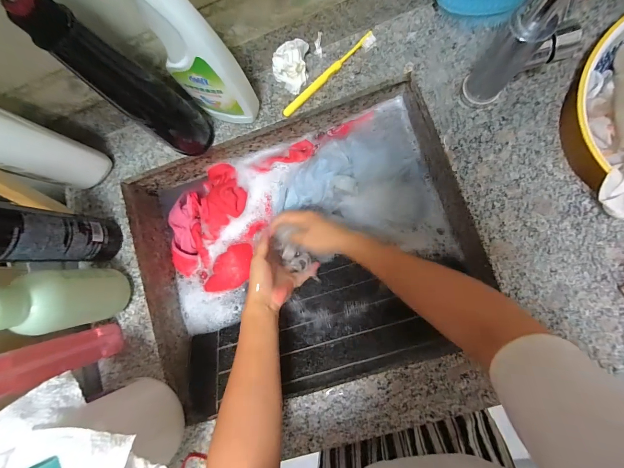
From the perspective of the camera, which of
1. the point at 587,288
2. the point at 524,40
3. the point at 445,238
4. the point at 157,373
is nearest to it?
the point at 524,40

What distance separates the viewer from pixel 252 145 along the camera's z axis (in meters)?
0.483

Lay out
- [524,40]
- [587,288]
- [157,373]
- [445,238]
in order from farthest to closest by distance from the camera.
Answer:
[445,238]
[157,373]
[587,288]
[524,40]

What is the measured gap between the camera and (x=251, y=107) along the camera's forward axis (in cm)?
39.4

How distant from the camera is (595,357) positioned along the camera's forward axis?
33.7 cm

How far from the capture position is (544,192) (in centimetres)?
36.2

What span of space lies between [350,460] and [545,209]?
49.7cm

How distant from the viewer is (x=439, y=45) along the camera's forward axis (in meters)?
0.400

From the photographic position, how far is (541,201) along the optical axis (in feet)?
1.184

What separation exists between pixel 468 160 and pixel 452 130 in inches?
1.94

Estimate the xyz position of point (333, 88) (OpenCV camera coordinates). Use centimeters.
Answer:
(3.3, -22.2, 41.4)

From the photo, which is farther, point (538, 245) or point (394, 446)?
point (394, 446)

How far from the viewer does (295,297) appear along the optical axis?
0.485 meters

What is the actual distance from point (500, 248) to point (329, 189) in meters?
0.269

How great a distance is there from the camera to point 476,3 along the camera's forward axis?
14.06 inches

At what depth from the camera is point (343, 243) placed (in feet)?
1.272

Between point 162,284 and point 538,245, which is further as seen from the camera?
point 162,284

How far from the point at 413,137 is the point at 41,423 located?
609 millimetres

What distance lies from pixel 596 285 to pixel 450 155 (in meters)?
0.245

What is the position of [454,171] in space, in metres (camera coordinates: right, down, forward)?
(0.201, -0.088, 0.381)

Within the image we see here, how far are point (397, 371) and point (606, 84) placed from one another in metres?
0.492

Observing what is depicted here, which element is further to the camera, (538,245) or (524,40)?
(538,245)

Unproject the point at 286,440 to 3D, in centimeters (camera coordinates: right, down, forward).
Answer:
(-3.5, 28.5, 37.3)
